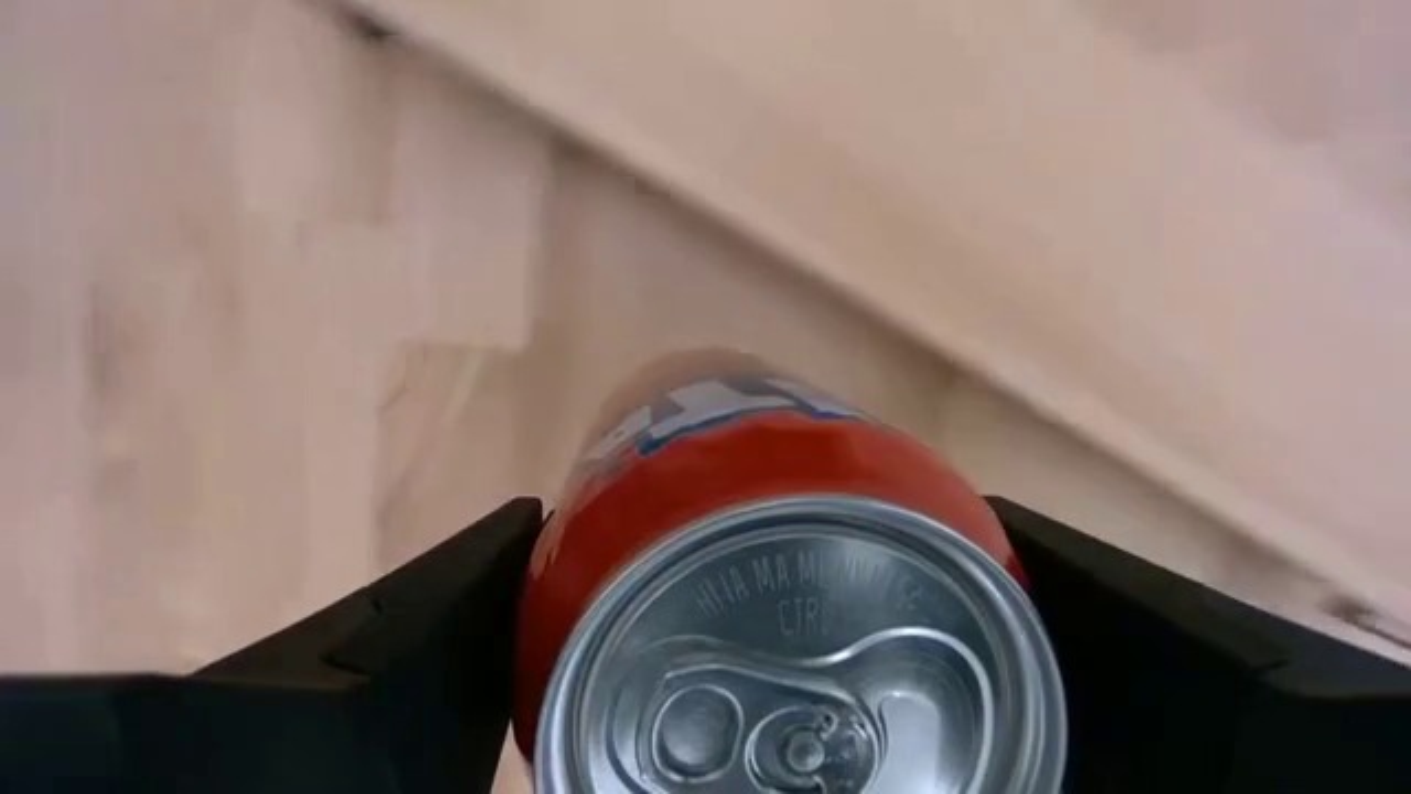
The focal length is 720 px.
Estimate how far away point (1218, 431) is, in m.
0.21
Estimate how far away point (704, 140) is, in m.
0.19
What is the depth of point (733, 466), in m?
0.08
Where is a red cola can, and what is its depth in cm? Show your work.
Pixel: (785, 642)
Opposite edges: (530, 572), (1019, 572)
Size in pixels = 1019 - 530 = 489 px
Physical size: about 5.3 cm
Depth = focal length * physical size / size in pixels = 720 * 5.3 / 489 = 7.8 cm
